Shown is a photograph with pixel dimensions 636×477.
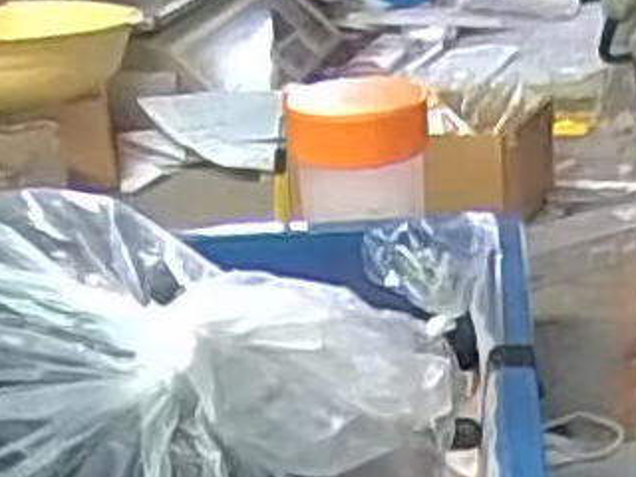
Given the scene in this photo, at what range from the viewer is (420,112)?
613 mm

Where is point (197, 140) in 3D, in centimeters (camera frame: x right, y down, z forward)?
(-8.8, -7.2, 93.3)

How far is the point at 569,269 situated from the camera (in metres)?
0.712

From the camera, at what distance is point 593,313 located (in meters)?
0.678

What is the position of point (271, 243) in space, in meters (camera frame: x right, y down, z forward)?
(-0.022, 0.003, 0.614)

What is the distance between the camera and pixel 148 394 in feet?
1.276

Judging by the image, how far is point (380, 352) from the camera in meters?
0.402

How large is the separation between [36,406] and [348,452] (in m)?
0.103

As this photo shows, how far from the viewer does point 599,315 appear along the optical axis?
675 millimetres

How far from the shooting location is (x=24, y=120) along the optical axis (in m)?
0.882

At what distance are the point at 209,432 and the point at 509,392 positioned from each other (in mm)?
117

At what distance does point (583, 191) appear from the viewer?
828 millimetres

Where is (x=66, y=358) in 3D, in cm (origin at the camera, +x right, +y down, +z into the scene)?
(-7.9, 3.8, 39.9)

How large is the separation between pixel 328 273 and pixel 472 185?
202 millimetres

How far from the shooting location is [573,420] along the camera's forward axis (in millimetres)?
567
